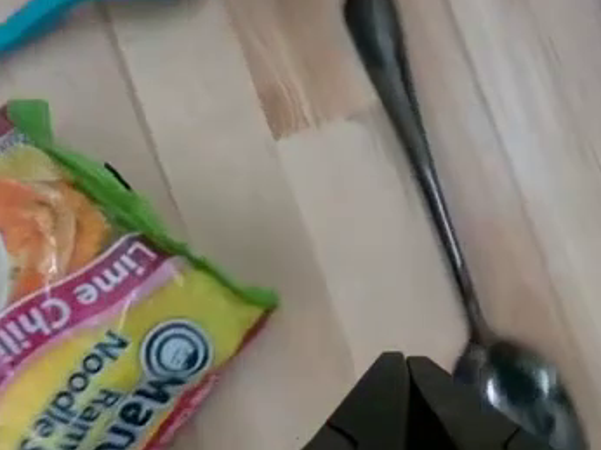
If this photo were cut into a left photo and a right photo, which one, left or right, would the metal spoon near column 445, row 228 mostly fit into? Right.
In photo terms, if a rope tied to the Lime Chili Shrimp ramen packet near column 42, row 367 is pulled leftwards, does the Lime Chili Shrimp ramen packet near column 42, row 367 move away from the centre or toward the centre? Away from the centre.
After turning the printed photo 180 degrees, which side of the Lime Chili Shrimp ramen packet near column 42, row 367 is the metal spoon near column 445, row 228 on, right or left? Left.
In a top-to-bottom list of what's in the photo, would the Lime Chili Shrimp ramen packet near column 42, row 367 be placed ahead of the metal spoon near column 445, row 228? No.
